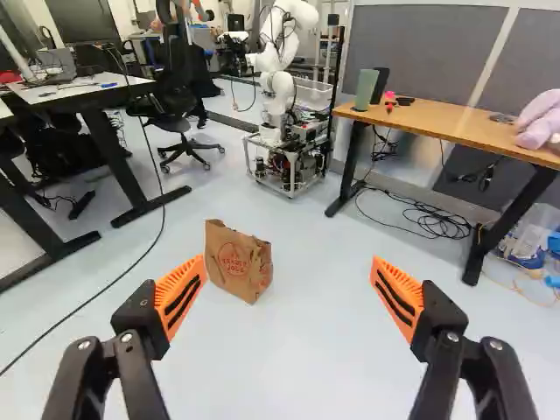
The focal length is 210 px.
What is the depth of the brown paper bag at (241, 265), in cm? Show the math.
True size ≈ 36.4 cm
Edge pixels: (205, 248), (271, 279)
Size in the image = sqrt((271 - 205)^2 + (279 - 248)^2) = 73 px
Distance from the camera = focal length * true size / size in the image = 210 * 36.4 / 73 = 104.7 cm
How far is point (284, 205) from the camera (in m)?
1.618
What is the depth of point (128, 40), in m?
4.729
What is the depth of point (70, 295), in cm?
104.2
